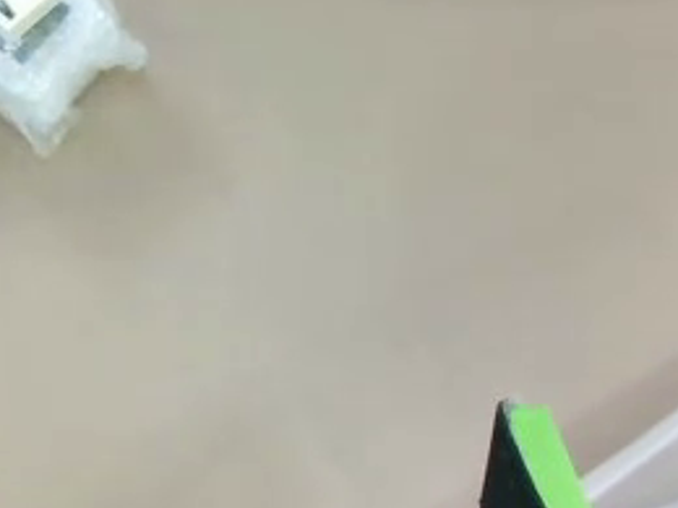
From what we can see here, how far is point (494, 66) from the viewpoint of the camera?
1.727 feet

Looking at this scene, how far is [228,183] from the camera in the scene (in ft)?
1.655

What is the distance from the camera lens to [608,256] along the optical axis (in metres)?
0.497

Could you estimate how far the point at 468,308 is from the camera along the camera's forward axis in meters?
0.489

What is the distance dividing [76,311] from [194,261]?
6.7 cm

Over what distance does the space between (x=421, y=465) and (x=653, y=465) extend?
12.1 centimetres

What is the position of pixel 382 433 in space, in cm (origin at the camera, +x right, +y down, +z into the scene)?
(2.3, 9.0, 47.2)

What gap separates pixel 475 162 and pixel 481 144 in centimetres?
1.1

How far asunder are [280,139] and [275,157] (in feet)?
0.036

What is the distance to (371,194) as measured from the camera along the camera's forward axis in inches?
19.88

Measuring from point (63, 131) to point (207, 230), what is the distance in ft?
0.331

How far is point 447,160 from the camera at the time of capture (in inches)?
20.10

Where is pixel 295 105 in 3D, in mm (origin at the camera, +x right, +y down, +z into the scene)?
(-23, -81, 518)

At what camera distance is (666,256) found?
0.498 m

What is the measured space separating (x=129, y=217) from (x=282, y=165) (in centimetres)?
8.7

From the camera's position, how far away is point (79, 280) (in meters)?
0.489

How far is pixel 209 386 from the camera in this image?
47.6 cm

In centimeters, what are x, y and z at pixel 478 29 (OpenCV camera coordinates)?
(8.2, -12.6, 53.2)
